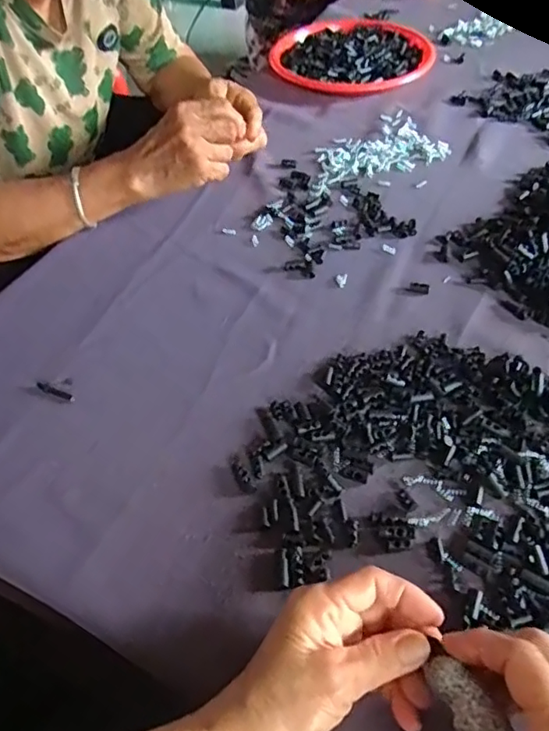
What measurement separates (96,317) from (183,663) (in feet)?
1.010

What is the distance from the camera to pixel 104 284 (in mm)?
553

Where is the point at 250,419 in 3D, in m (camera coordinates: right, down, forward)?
(-0.018, 0.042, 0.444)

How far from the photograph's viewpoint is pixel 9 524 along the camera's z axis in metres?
0.390

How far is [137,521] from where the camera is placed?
1.292 ft

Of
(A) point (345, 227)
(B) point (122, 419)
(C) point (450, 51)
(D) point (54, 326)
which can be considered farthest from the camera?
(C) point (450, 51)

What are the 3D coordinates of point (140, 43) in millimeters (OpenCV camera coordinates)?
(-186, -449, 802)

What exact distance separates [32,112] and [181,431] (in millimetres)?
486

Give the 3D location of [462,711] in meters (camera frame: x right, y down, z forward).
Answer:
(0.088, 0.162, 0.269)

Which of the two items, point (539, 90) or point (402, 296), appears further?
point (539, 90)

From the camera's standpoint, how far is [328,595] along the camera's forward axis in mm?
296

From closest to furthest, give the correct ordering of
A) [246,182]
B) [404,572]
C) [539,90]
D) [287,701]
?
[287,701]
[404,572]
[246,182]
[539,90]

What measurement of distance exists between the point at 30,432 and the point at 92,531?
0.329ft

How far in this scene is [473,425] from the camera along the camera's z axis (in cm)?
42.8

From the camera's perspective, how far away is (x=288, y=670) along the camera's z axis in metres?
0.274

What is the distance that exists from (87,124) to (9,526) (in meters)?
0.585

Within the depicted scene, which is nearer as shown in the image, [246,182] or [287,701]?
[287,701]

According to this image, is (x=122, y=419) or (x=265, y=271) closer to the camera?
(x=122, y=419)

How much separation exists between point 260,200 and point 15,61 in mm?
319

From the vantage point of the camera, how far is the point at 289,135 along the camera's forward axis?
0.732m

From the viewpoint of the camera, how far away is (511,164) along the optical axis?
66.9 centimetres

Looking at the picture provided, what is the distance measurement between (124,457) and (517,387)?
0.996ft

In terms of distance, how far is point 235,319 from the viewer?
1.708ft
